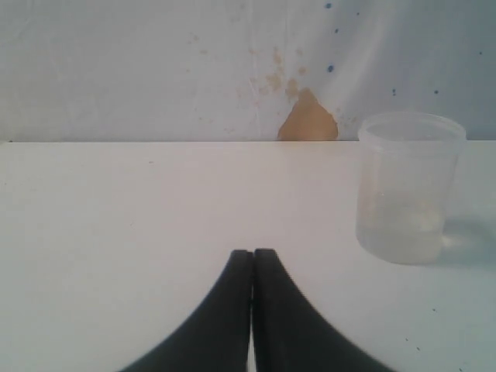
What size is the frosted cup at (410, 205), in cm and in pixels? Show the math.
Physical span ≈ 16.0 cm
Edges: (409, 264), (412, 112)
Apparent span = √((412 − 409)² + (264 − 112)²) = 152 px
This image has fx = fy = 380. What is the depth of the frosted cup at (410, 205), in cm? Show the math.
Distance from the camera = focal length × physical span ÷ apparent span = 380 × 16.0 ÷ 152 = 40.0 cm
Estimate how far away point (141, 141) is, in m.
0.738
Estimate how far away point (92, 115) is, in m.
0.719
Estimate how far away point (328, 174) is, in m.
0.594
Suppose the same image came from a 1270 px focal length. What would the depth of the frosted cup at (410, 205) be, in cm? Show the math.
Distance from the camera = focal length × physical span ÷ apparent span = 1270 × 16.0 ÷ 152 = 133.7 cm
